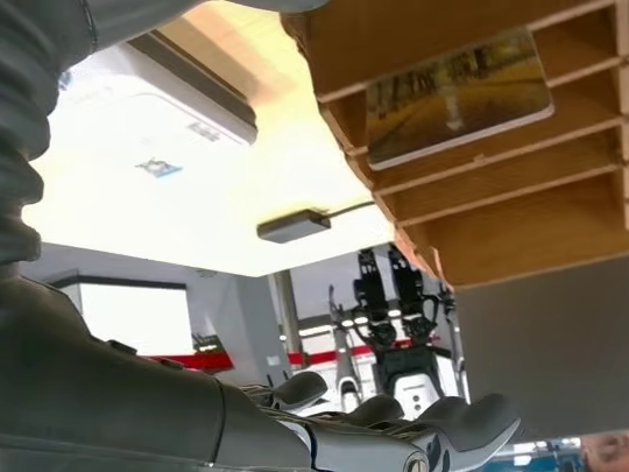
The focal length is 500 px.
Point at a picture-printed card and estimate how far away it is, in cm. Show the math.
Position in the image: (458, 96)
Opposite edges: (364, 125), (542, 69)
Size in pixels = √((542 − 364)² + (125 − 69)²) = 187 px
True size ≈ 5.4 cm
Depth = focal length × true size ÷ size in pixels = 500 × 5.4 ÷ 187 = 14.4 cm
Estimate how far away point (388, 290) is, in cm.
263.6
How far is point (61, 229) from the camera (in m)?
0.460
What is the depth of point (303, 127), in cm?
36.0
